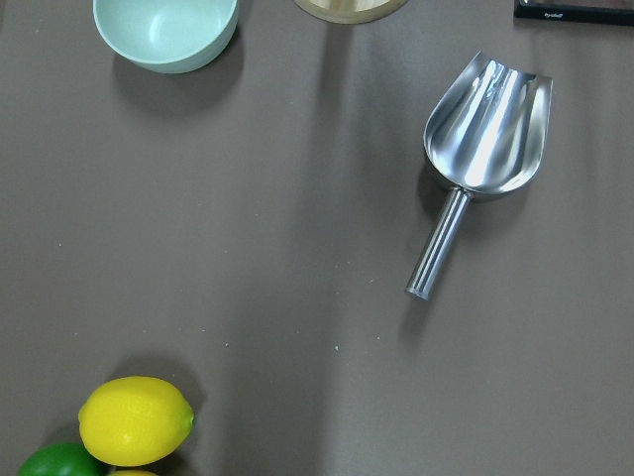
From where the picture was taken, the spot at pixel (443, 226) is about 36.1 centimetres away.
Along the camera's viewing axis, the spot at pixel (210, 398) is 40.3 centimetres out.
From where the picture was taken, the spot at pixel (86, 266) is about 43.3 centimetres away.
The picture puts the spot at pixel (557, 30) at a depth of 43.3 centimetres.
